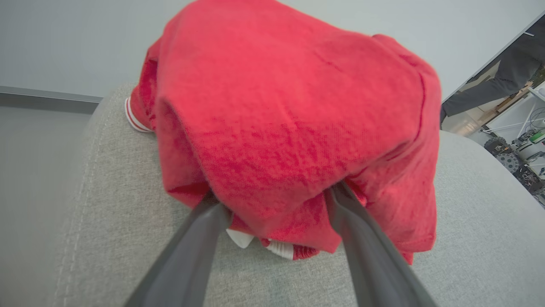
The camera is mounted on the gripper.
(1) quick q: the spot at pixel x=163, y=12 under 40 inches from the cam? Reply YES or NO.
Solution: YES
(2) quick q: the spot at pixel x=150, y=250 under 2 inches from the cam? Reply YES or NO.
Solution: NO
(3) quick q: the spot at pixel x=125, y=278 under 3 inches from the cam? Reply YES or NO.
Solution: NO
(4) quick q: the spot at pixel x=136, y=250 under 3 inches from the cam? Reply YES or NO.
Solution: NO
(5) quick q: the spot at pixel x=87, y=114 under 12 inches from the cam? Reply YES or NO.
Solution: NO
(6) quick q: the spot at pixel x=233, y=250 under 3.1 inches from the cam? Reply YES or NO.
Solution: NO
